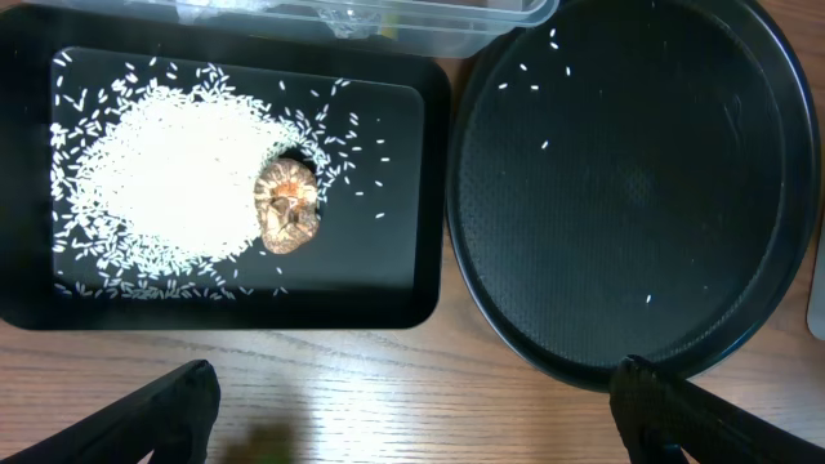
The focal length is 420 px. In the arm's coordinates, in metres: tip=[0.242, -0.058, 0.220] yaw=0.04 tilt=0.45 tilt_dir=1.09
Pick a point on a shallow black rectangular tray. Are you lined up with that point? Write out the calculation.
Shallow black rectangular tray: pixel (362, 275)
Spot straight below the gripper: (345, 255)
Offset right in the picture ≈ 0.013 m
Offset up in the picture ≈ -0.016 m
Picture right, in the arm's axes = (cos(yaw), sin(yaw)) = (cos(0.04), sin(0.04)) = (0.999, 0.040)
Picture up, in the arm's axes = (-sin(yaw), cos(yaw)) = (-0.040, 0.999)
Move = offset right * picture right + offset up * picture up = 0.013 * (0.999, 0.040) + (-0.016) * (-0.040, 0.999) = (0.014, -0.015) m
Target = tip + move = (0.242, -0.058) + (0.014, -0.015) = (0.256, -0.073) m
Length of the move = sqrt(0.014^2 + (-0.015)^2) = 0.021 m
Lined up (within 0.02 m)? 0.021 >= 0.02, so no
